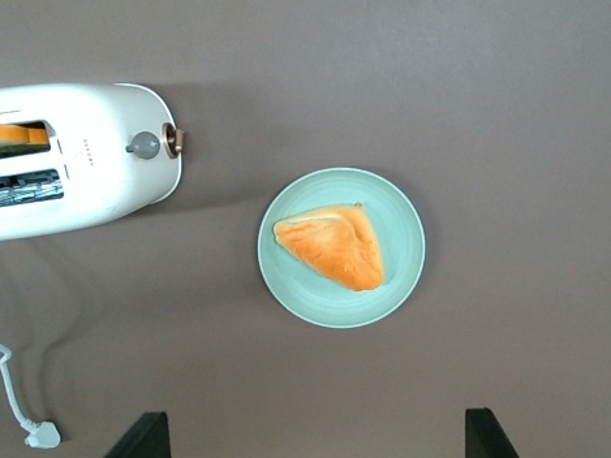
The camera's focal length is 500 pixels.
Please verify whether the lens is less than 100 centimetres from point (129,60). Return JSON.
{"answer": true}
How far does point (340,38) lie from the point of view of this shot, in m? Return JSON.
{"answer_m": 0.566}
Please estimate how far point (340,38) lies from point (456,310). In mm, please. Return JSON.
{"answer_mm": 362}
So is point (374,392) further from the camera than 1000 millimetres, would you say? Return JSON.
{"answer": false}
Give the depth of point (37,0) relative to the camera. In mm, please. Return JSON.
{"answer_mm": 583}
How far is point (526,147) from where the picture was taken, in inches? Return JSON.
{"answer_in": 22.7}
